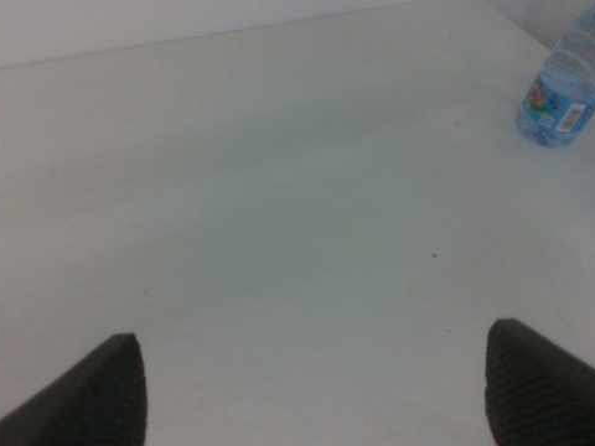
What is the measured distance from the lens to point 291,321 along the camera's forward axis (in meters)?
0.407

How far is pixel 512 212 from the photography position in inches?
20.58

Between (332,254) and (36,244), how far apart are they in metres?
0.228

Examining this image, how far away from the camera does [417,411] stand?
0.370 metres

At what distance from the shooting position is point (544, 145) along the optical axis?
0.584m

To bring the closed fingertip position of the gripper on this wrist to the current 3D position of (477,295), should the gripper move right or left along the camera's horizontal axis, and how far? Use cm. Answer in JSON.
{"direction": "right", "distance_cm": 13.8}

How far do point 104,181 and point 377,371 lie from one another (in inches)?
10.91

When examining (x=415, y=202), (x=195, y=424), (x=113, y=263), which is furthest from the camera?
(x=415, y=202)

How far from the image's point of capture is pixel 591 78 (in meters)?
0.490

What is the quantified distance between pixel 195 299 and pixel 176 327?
27 mm

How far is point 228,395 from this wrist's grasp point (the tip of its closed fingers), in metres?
0.258

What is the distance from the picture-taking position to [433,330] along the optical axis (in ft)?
1.371

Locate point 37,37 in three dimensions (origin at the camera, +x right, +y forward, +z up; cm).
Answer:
(-24.7, 54.0, 17.7)

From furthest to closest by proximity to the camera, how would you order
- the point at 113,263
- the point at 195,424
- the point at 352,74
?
the point at 352,74
the point at 113,263
the point at 195,424

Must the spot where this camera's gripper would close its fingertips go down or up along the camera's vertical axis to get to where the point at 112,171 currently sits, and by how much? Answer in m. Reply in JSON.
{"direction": "up", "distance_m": 0.076}

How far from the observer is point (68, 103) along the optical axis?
0.541m

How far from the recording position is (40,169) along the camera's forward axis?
0.483 m

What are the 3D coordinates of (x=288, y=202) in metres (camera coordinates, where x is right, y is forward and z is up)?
(-0.008, 0.496, 0.018)

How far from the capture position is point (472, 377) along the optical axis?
0.394 meters

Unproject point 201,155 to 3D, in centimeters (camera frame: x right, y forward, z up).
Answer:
(-9.0, 52.5, 6.3)

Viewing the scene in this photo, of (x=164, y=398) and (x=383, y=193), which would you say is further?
(x=383, y=193)

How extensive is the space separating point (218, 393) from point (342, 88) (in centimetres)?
39.4

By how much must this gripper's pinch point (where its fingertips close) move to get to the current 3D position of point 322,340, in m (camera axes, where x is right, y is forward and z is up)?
(0.013, 0.280, -0.052)

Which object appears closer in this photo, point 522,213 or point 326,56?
point 522,213

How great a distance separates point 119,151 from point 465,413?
1.181 feet

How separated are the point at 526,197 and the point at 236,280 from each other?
0.978 ft
